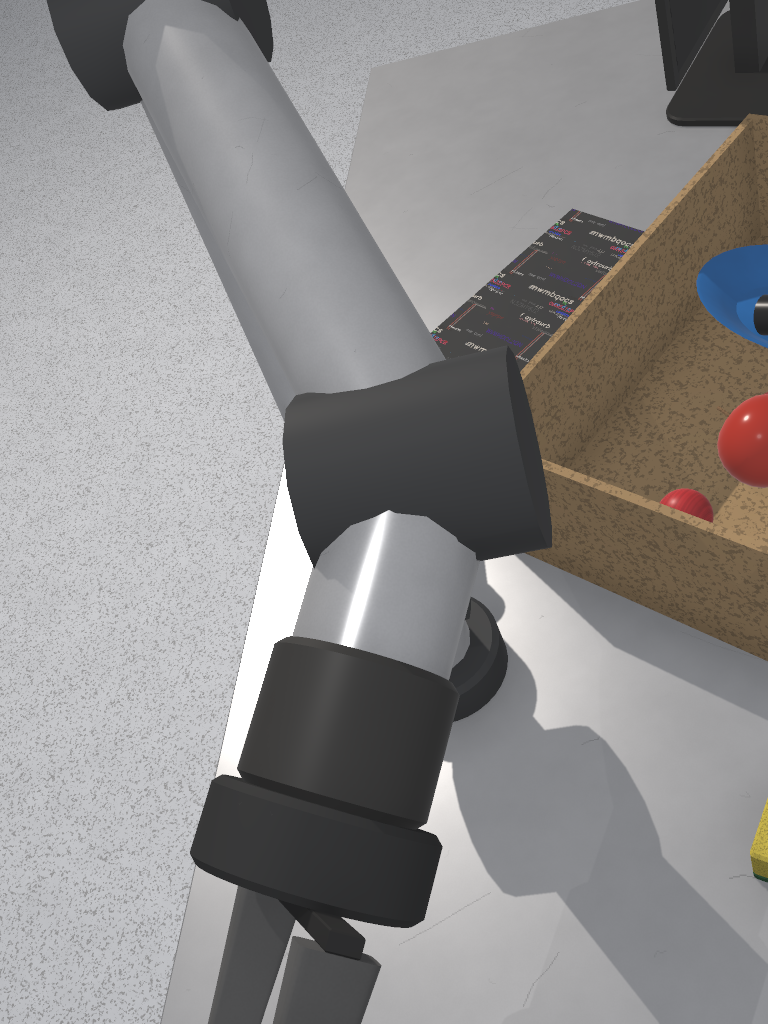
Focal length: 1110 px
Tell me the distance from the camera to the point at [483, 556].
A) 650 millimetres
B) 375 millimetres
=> B
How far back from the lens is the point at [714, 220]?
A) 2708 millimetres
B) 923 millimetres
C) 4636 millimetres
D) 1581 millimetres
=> B
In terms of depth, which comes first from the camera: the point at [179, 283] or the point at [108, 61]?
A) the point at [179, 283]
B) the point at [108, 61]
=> B
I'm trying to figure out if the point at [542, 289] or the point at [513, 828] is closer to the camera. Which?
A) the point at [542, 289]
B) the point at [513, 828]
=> B
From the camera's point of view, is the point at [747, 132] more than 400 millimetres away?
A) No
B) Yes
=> B
